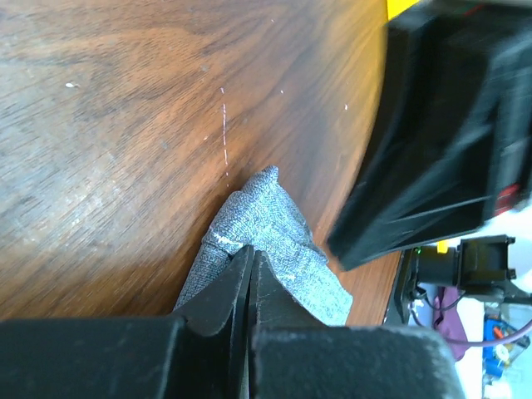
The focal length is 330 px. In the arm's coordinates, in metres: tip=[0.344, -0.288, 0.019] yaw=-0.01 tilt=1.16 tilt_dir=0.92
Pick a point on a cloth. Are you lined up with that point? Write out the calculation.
Cloth: pixel (259, 216)
Spot straight below the gripper: (231, 252)
Gap right in the picture: about 0.004 m
Gap up in the picture: about 0.018 m
Picture right, in the arm's axes = (cos(yaw), sin(yaw)) = (cos(-0.01), sin(-0.01)) = (1.000, -0.010)
Picture up, in the arm's axes = (-sin(yaw), cos(yaw)) = (0.010, 1.000)
Move = gap right * picture right + gap up * picture up = 0.004 * (1.000, -0.010) + 0.018 * (0.010, 1.000) = (0.004, 0.018) m
Goal = tip + move = (0.344, -0.288) + (0.004, 0.018) = (0.348, -0.270) m
Length of the move = sqrt(0.004^2 + 0.018^2) = 0.018 m
Lined up (within 0.02 m)? 0.018 < 0.02, so yes
